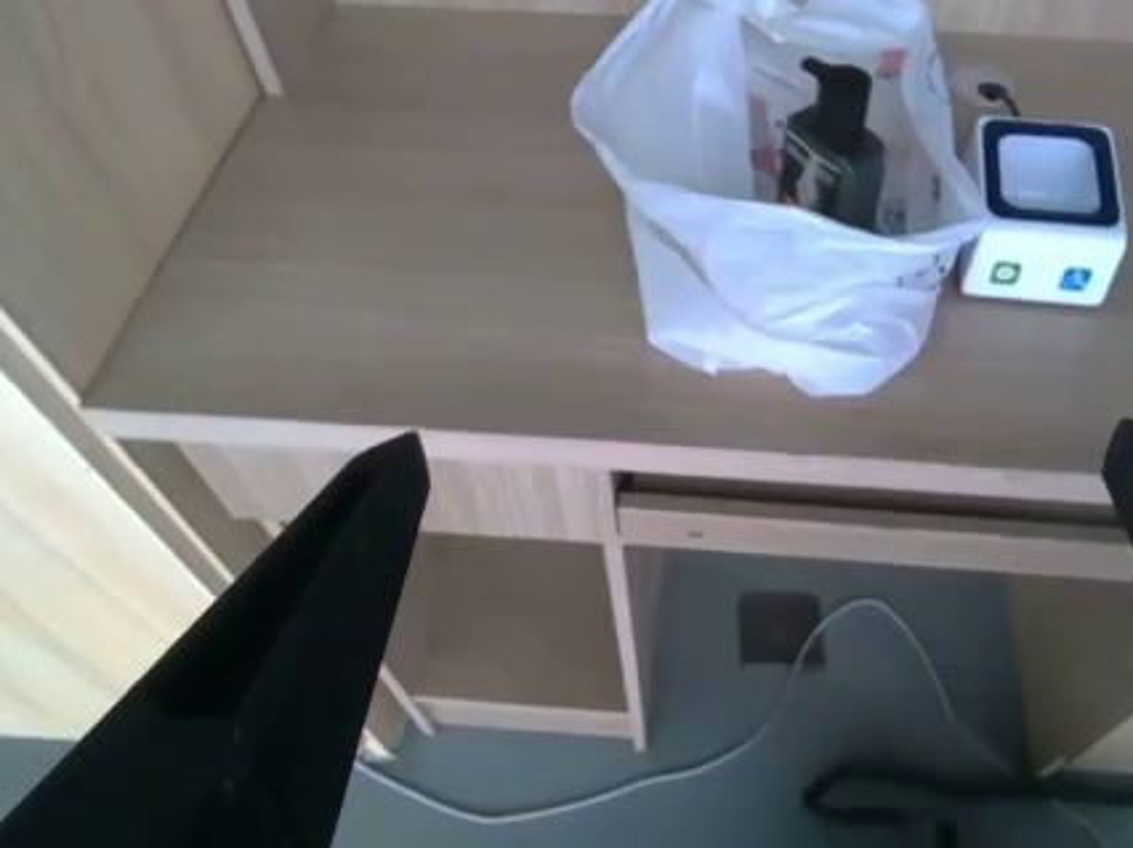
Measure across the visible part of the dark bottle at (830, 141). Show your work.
True span ≈ 5.8 cm
Edges: (784, 133), (881, 151)
Span in pixels = √((881 − 784)² + (151 − 133)²) = 99 px
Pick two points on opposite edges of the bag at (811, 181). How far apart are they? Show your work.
True span ≈ 20.9 cm
Edges: (631, 233), (953, 141)
Span in pixels = √((953 − 631)² + (233 − 141)²) = 335 px
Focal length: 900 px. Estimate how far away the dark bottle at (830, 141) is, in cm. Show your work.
Depth = focal length × true span / span in pixels = 900 × 5.8 / 99 = 52.7 cm
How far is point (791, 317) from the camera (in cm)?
48.6
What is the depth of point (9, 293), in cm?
46.8
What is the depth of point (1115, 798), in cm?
106.8
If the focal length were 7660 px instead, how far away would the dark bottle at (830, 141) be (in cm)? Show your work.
Depth = focal length × true span / span in pixels = 7660 × 5.8 / 99 = 448.8 cm
